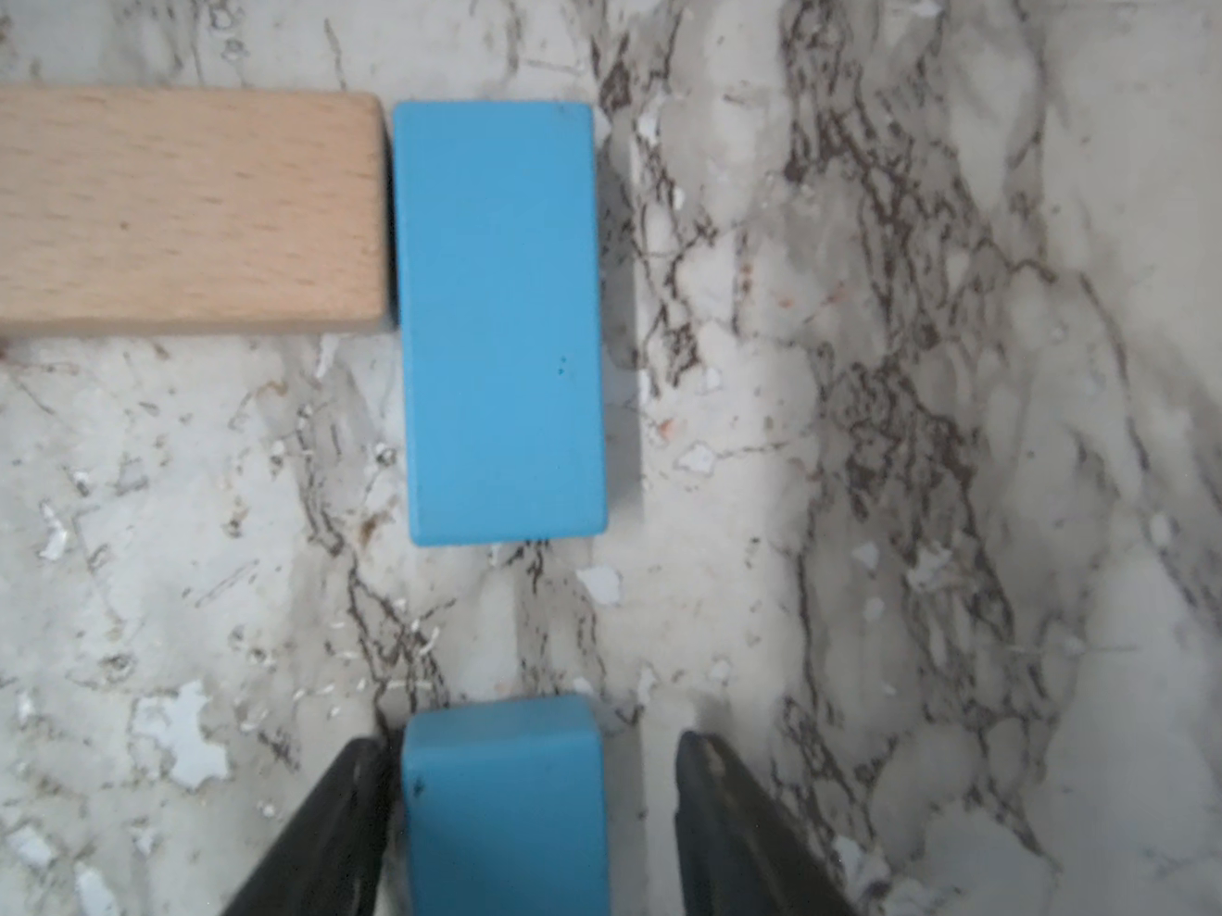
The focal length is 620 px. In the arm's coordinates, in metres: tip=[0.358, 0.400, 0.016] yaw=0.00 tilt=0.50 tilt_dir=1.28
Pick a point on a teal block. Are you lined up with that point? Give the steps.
Teal block: at (508, 833)
Where the gripper would land: (523, 779)
Gap right in the image ≈ -0.003 m
Gap up in the image ≈ -0.003 m
Image right, in the arm's axes = (cos(yaw), sin(yaw)) = (cos(0.00), sin(0.00)) = (1.000, 0.000)
Image up, in the arm's axes = (-sin(yaw), cos(yaw)) = (0.000, 1.000)
Move = gap right * image right + gap up * image up = -0.003 * (1.000, 0.000) + (-0.003) * (0.000, 1.000) = (-0.003, -0.003) m
Target = tip + move = (0.358, 0.400) + (-0.003, -0.003) = (0.355, 0.397) m
Distance to move = sqrt((-0.003)^2 + (-0.003)^2) = 0.004 m
Lined up (within 0.02 m)? 0.004 < 0.02, so yes
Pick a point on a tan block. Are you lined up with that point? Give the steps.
Tan block: at (142, 207)
Where the gripper would land: (523, 779)
Gap right in the image ≈ -0.052 m
Gap up in the image ≈ 0.076 m
Image right, in the arm's axes = (cos(yaw), sin(yaw)) = (cos(0.00), sin(0.00)) = (1.000, 0.000)
Image up, in the arm's axes = (-sin(yaw), cos(yaw)) = (0.000, 1.000)
Move = gap right * image right + gap up * image up = -0.052 * (1.000, 0.000) + 0.076 * (0.000, 1.000) = (-0.052, 0.076) m
Target = tip + move = (0.358, 0.400) + (-0.052, 0.076) = (0.306, 0.476) m
Distance to move = sqrt((-0.052)^2 + 0.076^2) = 0.092 m
Lined up (within 0.02 m)? 0.092 >= 0.02, so no
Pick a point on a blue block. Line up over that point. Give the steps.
Blue block: at (498, 319)
Where the gripper would land: (523, 779)
Gap right in the image ≈ -0.005 m
Gap up in the image ≈ 0.064 m
Image right, in the arm's axes = (cos(yaw), sin(yaw)) = (cos(0.00), sin(0.00)) = (1.000, 0.000)
Image up, in the arm's axes = (-sin(yaw), cos(yaw)) = (0.000, 1.000)
Move = gap right * image right + gap up * image up = -0.005 * (1.000, 0.000) + 0.064 * (0.000, 1.000) = (-0.005, 0.064) m
Target = tip + move = (0.358, 0.400) + (-0.005, 0.064) = (0.353, 0.464) m
Distance to move = sqrt((-0.005)^2 + 0.064^2) = 0.064 m
Already lined up (within 0.02 m)? 0.064 >= 0.02, so no
